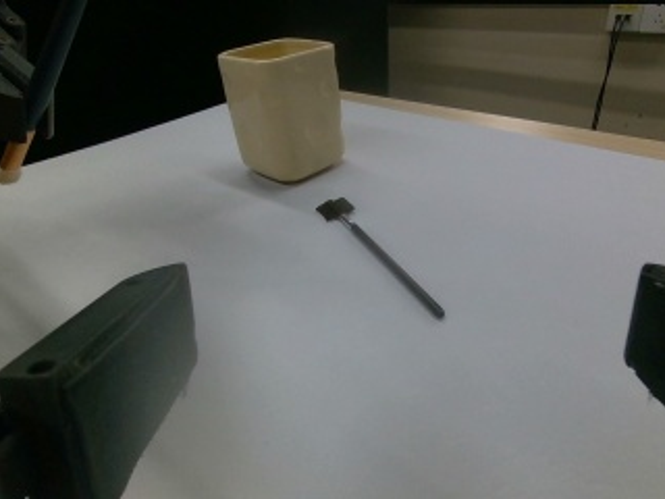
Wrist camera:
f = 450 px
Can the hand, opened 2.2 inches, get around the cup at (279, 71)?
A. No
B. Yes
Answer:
A. No
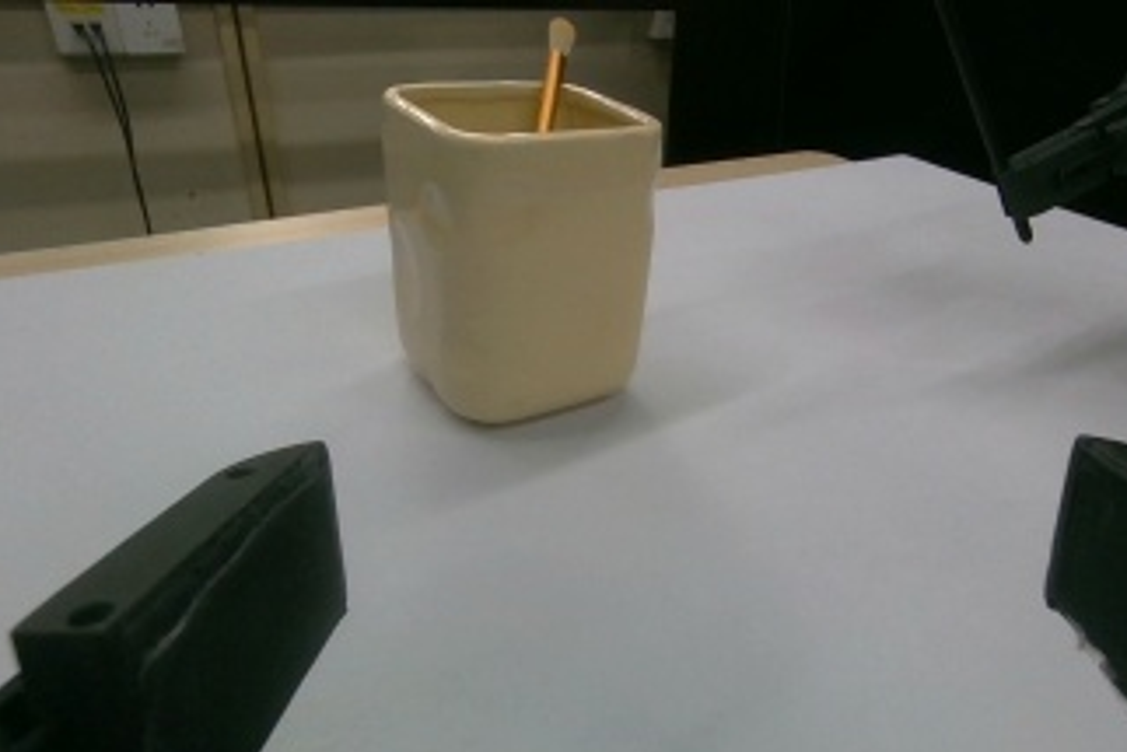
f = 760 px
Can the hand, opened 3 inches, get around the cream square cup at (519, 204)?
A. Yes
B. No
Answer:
B. No
